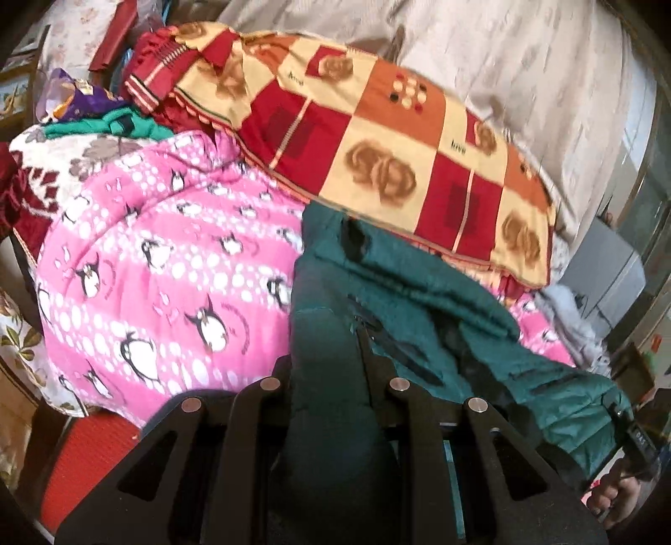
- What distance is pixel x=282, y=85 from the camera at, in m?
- About 0.580 metres from the camera.
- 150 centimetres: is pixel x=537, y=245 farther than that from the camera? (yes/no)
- no
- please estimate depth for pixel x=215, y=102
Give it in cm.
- That's 43.7 centimetres.
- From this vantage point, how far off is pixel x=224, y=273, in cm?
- Somewhere near 29.3 centimetres.
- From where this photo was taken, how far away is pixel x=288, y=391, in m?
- That's 0.082 metres.
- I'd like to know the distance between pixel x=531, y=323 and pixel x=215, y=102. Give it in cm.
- They're about 100.2 centimetres apart.
